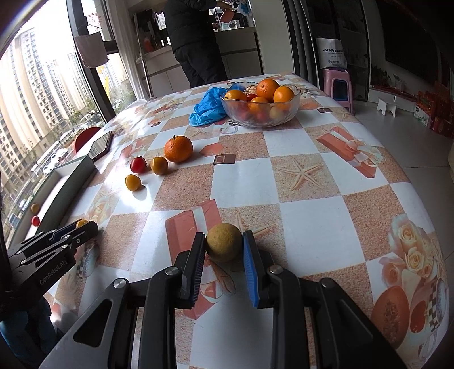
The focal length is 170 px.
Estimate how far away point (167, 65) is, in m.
1.230
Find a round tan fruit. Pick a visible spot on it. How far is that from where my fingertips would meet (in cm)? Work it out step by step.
Where the fingertips would meet: pixel (224, 242), depth ≈ 12.9 cm
Round tan fruit: pixel (223, 241), depth ≈ 10.5 cm
Forward = object depth - fingertip depth = 10.5 - 12.9 = -2.4 cm
Right of the fingertips ≈ -0.1 cm
Down from the fingertips ≈ -0.7 cm
Straight-line distance = √(forward² + right² + down²) = √((-2.4)² + (-0.1)² + (-0.7)²) = 2.5 cm
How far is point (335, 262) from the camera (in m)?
0.098
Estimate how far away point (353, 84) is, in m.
1.267
